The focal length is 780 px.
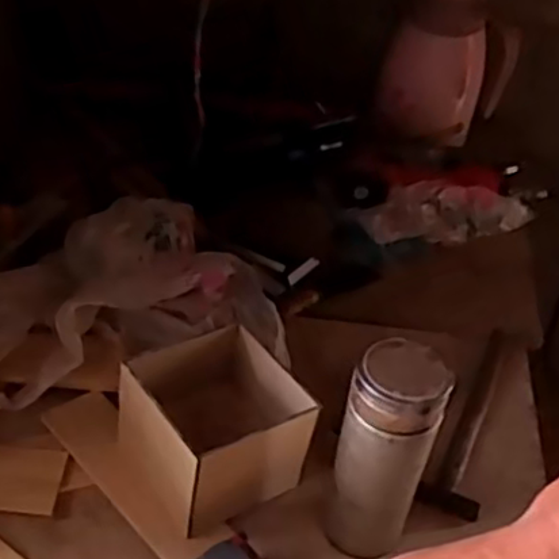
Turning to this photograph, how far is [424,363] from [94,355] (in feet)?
1.318

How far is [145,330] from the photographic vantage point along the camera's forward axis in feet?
2.675

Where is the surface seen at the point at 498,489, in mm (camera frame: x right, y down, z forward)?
(201, 196, 737)

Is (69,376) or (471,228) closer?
(69,376)

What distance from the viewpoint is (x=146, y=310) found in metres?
0.813

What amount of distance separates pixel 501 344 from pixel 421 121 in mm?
357

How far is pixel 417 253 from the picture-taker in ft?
3.246

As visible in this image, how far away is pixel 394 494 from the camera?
24.40 inches

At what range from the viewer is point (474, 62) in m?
1.090

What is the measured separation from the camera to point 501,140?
45.86 inches

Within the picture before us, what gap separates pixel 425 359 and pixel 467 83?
627 millimetres

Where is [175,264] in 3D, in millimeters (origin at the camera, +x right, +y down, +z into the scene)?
(-109, -14, 811)

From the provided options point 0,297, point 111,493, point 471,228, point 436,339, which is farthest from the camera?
point 471,228

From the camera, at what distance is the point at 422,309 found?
0.940 m

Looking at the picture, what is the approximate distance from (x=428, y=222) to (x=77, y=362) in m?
0.450

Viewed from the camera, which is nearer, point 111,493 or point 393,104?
point 111,493

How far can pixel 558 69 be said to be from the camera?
1133 millimetres

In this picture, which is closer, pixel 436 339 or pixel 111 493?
pixel 111 493

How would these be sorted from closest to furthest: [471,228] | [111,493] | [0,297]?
[111,493], [0,297], [471,228]

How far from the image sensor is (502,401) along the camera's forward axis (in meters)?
0.830

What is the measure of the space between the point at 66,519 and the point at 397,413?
0.327 metres

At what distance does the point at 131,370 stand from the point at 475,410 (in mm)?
360

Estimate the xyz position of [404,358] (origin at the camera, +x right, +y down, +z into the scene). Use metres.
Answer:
(0.089, 0.059, 0.580)
